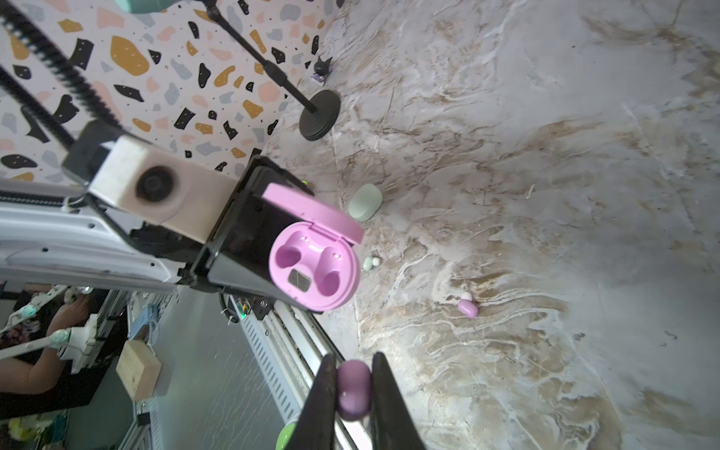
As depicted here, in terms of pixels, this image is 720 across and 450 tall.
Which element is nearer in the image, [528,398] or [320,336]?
[528,398]

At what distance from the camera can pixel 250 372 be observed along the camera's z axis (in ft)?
1.532

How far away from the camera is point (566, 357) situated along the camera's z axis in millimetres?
235

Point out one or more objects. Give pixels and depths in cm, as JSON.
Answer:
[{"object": "mint case", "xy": [366, 203], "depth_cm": 39.8}, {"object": "lilac earbud", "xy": [353, 389], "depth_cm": 8.0}]

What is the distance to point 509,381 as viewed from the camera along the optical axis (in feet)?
0.833

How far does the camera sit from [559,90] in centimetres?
30.5

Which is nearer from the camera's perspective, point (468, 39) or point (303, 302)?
point (303, 302)

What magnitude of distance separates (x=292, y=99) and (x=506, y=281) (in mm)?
642

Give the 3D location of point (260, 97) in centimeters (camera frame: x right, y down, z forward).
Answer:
(-26.3, -32.8, 70.6)

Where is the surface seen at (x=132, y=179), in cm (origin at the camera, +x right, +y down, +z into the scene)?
(-10.2, -1.9, 11.6)

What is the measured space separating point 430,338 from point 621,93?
0.329 meters

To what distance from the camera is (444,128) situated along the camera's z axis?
1.255 feet

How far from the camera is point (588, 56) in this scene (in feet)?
0.978

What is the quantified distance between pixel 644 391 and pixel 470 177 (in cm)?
24.2

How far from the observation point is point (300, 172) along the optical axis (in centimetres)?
56.5

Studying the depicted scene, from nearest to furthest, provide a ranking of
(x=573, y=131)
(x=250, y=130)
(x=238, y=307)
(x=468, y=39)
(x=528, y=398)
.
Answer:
1. (x=528, y=398)
2. (x=573, y=131)
3. (x=468, y=39)
4. (x=238, y=307)
5. (x=250, y=130)

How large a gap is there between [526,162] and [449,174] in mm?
91

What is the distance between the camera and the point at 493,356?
267 millimetres
